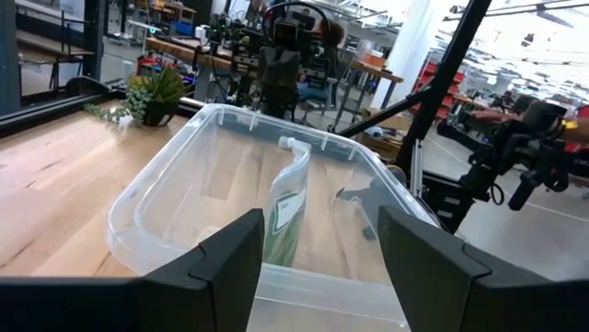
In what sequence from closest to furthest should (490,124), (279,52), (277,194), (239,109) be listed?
(277,194) → (239,109) → (279,52) → (490,124)

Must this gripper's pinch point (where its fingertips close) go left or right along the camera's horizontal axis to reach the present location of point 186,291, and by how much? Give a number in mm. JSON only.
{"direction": "left", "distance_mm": 27}

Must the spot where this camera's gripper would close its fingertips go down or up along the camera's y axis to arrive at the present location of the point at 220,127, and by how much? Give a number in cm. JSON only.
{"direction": "up", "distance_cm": 7.2}

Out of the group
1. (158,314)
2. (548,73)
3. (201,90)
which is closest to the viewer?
(158,314)

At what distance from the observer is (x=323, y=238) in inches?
16.97

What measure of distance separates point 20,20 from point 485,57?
5.309m

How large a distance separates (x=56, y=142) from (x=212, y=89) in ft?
6.855

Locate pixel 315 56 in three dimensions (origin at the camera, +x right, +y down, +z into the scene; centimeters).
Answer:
(3.6, -21.6, 57.5)

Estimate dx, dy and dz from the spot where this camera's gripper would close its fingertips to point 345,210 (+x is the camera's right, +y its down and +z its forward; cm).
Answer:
(7.7, 5.6, 42.1)

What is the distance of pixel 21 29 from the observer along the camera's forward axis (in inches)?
63.77

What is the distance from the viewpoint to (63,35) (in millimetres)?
1635

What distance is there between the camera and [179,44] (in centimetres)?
219.6

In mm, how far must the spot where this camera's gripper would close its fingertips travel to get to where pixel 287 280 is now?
50

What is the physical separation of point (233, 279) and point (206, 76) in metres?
2.477

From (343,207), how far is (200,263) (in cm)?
49.6

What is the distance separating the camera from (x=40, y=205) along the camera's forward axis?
322mm

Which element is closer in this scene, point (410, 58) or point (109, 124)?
point (109, 124)

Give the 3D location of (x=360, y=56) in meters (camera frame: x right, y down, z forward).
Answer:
(0.946, -1.657, 4.411)

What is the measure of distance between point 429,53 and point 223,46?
10.910 feet

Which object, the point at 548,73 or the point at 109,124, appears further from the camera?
the point at 548,73

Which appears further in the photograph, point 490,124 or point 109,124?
point 490,124

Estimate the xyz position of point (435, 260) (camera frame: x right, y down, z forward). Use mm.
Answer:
(33, 22, 70)

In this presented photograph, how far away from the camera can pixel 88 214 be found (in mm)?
331

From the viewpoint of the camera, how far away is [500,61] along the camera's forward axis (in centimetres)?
442.0

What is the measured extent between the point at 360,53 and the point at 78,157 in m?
4.506

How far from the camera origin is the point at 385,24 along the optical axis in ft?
14.920

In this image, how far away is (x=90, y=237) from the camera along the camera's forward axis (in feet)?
0.996
